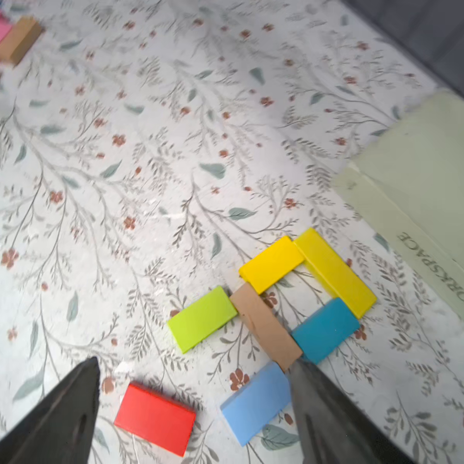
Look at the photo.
To shift a digital zoom from framing the long yellow block located at [330, 269] to framing the light-blue block located at [260, 400], which horizontal direction must the view pan in the image, left or right? Left
Which word wrongly describes where the light-blue block located at [260, 400] is relative to the long yellow block located at [330, 269], left or right? Right
Sharing only one half of the picture, left or right, which half would mostly show the red block located at [154, 418]? Left
